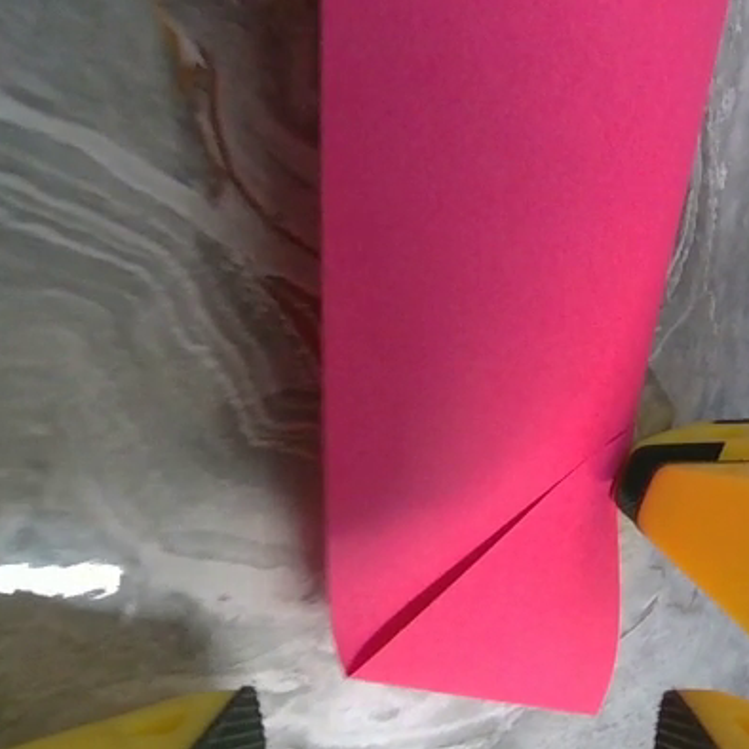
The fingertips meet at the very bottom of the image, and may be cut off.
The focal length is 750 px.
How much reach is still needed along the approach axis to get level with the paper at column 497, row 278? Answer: 3.5 centimeters
